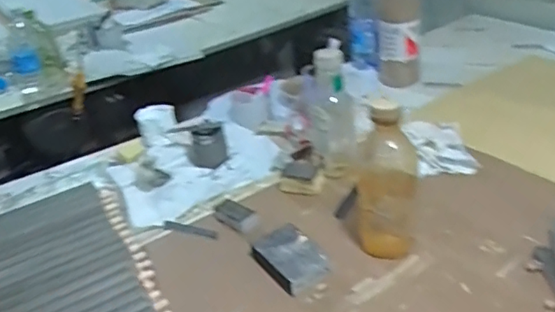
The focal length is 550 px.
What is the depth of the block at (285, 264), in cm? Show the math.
Opposite edges: (267, 234), (315, 284)
Actual size ≈ 9.0 cm
Size in the image = √((315 − 267)² + (284 − 234)²) = 69 px
Depth = focal length × actual size / size in the image = 550 × 9.0 / 69 = 71.7 cm
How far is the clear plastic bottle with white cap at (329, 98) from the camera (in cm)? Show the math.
Opposite edges: (328, 44), (337, 166)
Actual size ≈ 19.2 cm
Size in the image = √((337 − 328)² + (166 − 44)²) = 122 px
Depth = focal length × actual size / size in the image = 550 × 19.2 / 122 = 86.6 cm
